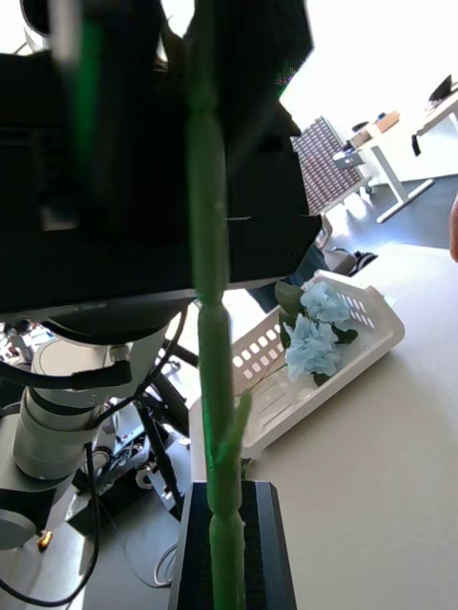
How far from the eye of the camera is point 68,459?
347mm

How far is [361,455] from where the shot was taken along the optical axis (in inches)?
20.75

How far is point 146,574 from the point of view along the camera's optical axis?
176.0cm

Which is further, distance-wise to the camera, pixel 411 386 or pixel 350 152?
pixel 350 152

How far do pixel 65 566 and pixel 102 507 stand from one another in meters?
0.38

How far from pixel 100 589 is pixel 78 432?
6.894 feet

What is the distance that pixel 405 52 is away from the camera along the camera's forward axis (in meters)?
2.64

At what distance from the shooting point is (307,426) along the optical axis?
0.65 m

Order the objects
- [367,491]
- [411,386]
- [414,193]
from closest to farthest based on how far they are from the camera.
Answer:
[367,491] < [411,386] < [414,193]

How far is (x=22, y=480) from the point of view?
35.7cm

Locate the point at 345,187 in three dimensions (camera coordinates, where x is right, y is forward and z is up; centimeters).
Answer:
(139.8, 429.7, 137.2)

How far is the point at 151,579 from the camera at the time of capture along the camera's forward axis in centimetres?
171.4

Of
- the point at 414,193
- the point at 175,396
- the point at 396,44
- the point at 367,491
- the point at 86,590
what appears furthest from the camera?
the point at 414,193

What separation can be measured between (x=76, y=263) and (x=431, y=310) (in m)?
0.72

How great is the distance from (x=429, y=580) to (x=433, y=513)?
0.221ft

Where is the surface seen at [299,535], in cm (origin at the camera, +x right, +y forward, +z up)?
(9.8, 48.8, -30.1)

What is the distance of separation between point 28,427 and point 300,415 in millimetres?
445

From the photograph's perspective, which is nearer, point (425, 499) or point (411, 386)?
point (425, 499)

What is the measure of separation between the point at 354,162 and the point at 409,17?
100.1 centimetres

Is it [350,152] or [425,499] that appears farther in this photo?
[350,152]

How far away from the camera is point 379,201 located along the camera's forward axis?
392.5 cm

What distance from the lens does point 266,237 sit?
0.12 metres

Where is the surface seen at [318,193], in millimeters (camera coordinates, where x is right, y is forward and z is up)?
(1085, 4326, 1312)
